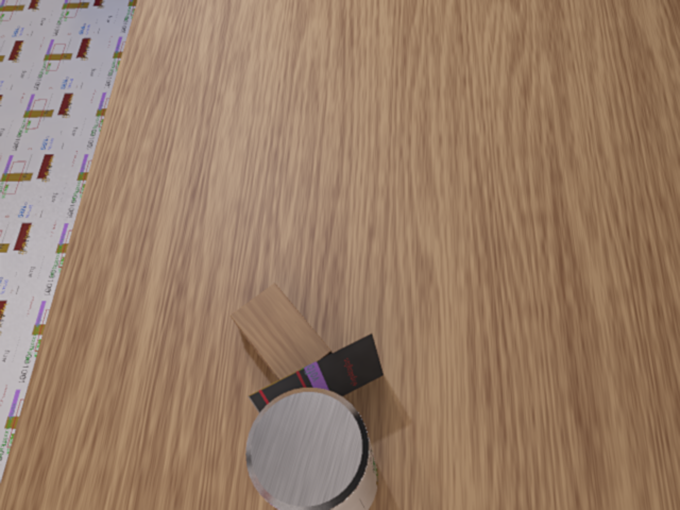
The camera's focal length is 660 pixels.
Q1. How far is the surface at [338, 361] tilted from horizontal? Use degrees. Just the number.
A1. 80

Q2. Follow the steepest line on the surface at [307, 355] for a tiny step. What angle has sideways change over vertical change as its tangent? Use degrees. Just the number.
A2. 90

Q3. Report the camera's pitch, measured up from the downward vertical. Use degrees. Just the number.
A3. 29

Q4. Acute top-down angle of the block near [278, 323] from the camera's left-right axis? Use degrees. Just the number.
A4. 52

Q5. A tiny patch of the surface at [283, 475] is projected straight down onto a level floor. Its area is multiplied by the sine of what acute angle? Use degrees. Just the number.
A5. 90

